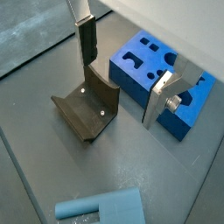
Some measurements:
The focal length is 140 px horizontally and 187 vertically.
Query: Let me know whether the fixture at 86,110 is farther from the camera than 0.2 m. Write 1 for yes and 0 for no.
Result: 1
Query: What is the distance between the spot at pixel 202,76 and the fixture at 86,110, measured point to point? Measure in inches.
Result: Around 11.7 in.
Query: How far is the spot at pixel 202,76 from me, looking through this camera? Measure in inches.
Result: Around 13.4 in.
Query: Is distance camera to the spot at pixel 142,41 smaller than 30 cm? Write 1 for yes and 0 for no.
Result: 0
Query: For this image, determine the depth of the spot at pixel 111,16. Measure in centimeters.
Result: Around 54.9 cm.
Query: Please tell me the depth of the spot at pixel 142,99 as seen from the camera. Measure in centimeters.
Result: Around 34.1 cm.
